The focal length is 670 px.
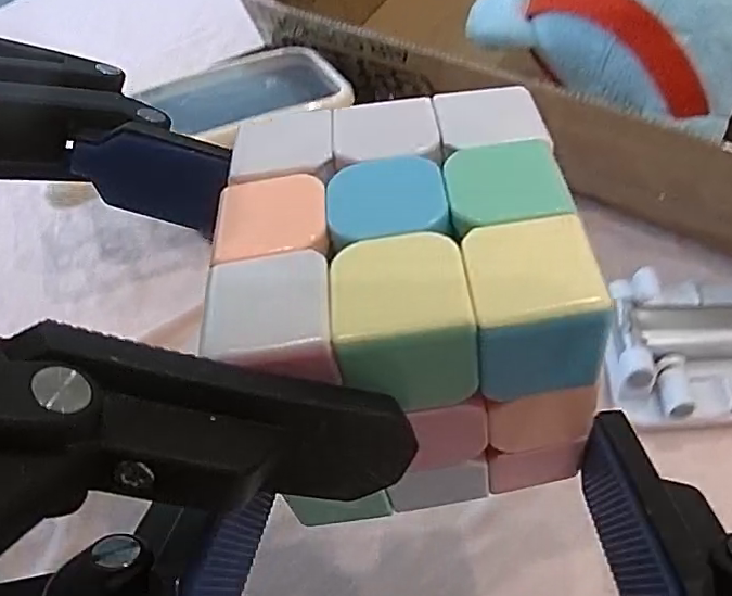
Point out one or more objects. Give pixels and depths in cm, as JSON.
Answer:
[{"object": "cube", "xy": [408, 278], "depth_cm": 8.9}]

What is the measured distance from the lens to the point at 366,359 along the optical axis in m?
0.086

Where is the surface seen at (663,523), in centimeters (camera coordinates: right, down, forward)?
(4.1, 3.3, 8.2)

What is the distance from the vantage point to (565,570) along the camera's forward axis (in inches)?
7.00

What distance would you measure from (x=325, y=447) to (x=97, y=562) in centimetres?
3.6

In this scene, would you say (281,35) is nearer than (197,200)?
No

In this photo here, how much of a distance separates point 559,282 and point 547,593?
0.418 ft

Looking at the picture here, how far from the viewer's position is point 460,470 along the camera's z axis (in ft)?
0.359

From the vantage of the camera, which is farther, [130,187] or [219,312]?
[130,187]

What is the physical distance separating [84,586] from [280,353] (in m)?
0.041

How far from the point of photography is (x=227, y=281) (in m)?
0.093

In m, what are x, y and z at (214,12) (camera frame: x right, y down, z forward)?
(-0.135, -0.242, 0.523)

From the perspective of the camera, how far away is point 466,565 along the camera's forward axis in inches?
7.21

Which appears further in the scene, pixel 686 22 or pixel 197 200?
pixel 686 22

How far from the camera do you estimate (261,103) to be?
0.904 feet

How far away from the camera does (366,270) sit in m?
0.090

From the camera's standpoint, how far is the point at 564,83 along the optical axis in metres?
0.273
